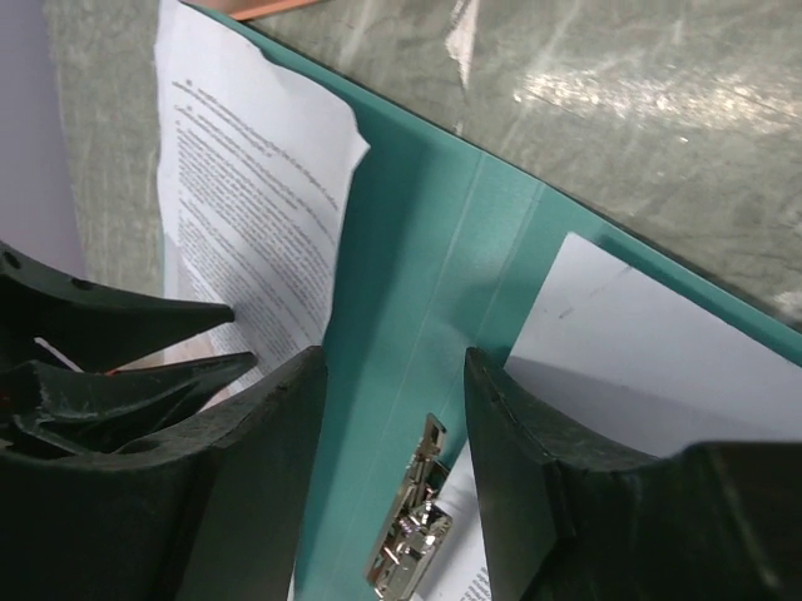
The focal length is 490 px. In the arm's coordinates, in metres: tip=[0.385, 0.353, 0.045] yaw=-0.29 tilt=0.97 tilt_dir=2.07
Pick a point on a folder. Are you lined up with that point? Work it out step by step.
Folder: at (455, 234)
Where the gripper would land if lowered vertically: (448, 340)
Offset right in the image ≈ 0.003 m
Offset up in the image ≈ 0.036 m
Image right, in the arm's axes = (cos(yaw), sin(yaw)) = (cos(-0.29), sin(-0.29)) = (0.958, -0.286)
Image up, in the arm's axes = (-sin(yaw), cos(yaw)) = (0.286, 0.958)
Move = offset right × image right + offset up × image up = 0.003 × (0.958, -0.286) + 0.036 × (0.286, 0.958) = (0.013, 0.034) m
New position = tip + move = (0.385, 0.353) + (0.013, 0.034) = (0.398, 0.387) m
Distance to move = √(0.013² + 0.034²) = 0.036 m
Lined up (within 0.02 m)? 0.036 ≥ 0.02, so no
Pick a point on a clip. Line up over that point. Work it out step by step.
Clip: at (416, 526)
Where the gripper would land if lowered vertically: (448, 340)
Offset right in the image ≈ -0.004 m
Offset up in the image ≈ -0.070 m
Image right, in the arm's axes = (cos(yaw), sin(yaw)) = (cos(-0.29), sin(-0.29)) = (0.958, -0.286)
Image up, in the arm's axes = (-sin(yaw), cos(yaw)) = (0.286, 0.958)
Move = offset right × image right + offset up × image up = -0.004 × (0.958, -0.286) + (-0.070) × (0.286, 0.958) = (-0.024, -0.066) m
New position = tip + move = (0.385, 0.353) + (-0.024, -0.066) = (0.361, 0.287) m
Distance to move = √((-0.024)² + (-0.066)²) = 0.070 m
Lined up before moving (within 0.02 m)? 0.070 ≥ 0.02, so no
